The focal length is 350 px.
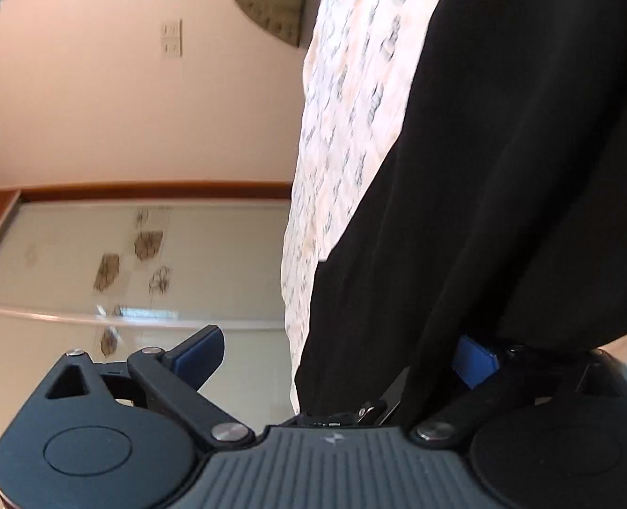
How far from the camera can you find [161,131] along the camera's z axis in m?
1.476

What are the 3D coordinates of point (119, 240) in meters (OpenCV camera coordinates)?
(-0.920, -0.060, 1.478)

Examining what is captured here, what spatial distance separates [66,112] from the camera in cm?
130.6

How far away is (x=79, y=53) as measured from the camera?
1103mm

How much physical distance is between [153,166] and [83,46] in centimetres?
72.9

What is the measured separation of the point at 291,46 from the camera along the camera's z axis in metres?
1.235

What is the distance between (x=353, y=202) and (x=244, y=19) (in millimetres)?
1215

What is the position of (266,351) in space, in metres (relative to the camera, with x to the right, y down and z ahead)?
(-0.168, 0.340, 1.188)

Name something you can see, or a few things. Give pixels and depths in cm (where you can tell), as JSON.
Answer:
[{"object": "socket", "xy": [172, 43], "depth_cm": 116.4}, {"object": "glass-fronted door", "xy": [127, 261]}]

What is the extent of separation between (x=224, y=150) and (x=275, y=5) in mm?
737

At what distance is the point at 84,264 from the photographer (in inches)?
53.80

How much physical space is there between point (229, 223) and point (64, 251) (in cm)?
86.0

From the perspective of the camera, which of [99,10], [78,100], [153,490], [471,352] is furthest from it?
[78,100]

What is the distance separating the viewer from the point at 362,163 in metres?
0.297

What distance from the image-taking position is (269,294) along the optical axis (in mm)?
1374

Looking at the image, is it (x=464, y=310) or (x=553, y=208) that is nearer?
(x=553, y=208)

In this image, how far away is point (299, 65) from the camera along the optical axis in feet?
4.278

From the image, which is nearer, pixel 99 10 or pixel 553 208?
pixel 553 208
